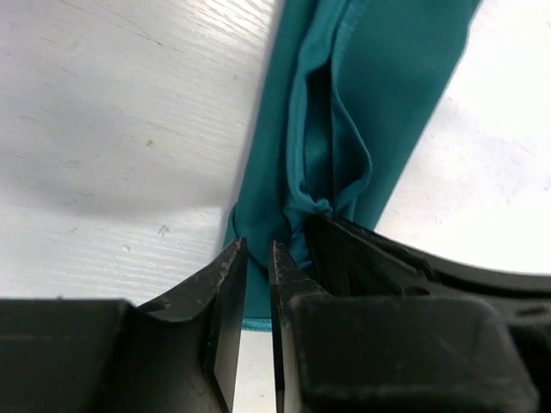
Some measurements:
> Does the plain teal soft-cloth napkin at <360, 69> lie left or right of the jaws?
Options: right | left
right
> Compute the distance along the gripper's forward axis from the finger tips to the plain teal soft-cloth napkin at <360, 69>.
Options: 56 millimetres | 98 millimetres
56 millimetres
